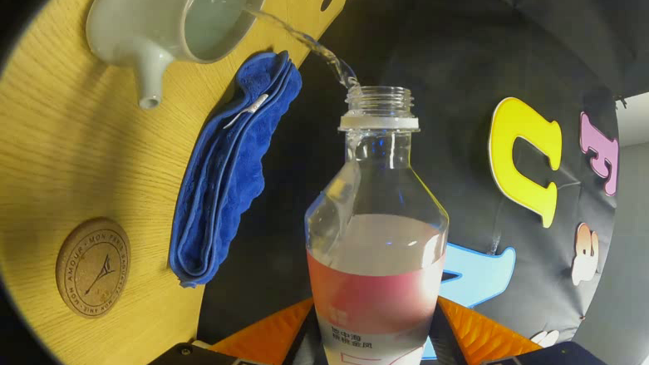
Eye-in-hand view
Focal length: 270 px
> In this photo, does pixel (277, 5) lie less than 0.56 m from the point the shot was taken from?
Yep.
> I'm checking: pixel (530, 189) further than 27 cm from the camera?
Yep.
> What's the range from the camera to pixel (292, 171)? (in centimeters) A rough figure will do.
48 cm.
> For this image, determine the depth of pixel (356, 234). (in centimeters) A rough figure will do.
8 cm.
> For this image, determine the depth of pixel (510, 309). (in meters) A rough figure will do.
0.50 m.
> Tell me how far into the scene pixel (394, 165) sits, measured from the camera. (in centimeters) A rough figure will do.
9 cm.
